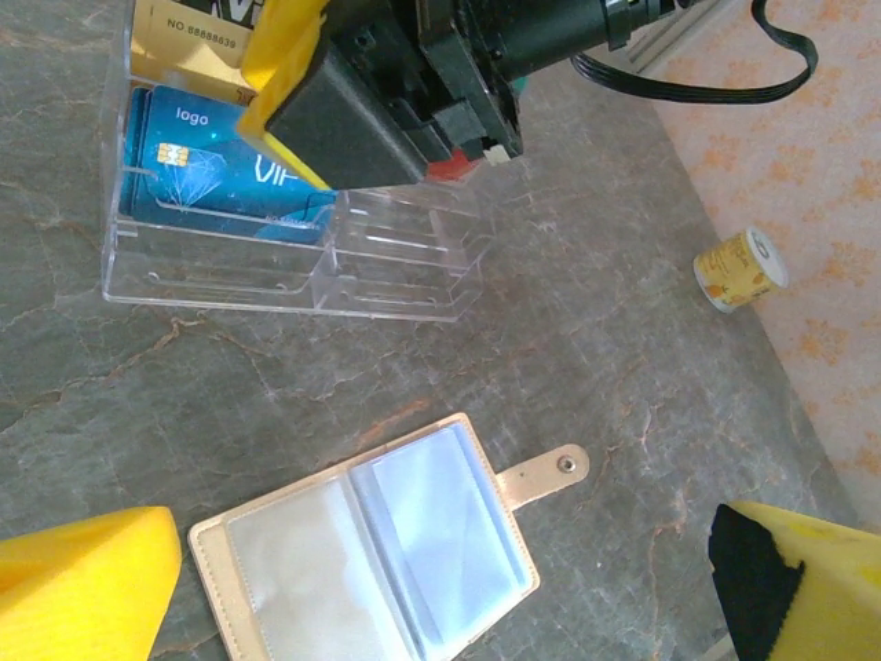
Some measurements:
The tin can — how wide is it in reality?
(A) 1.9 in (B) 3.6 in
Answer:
B
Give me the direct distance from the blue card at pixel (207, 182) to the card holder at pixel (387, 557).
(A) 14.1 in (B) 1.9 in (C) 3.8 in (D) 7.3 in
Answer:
D
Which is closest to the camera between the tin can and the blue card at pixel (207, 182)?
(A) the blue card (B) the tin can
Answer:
A
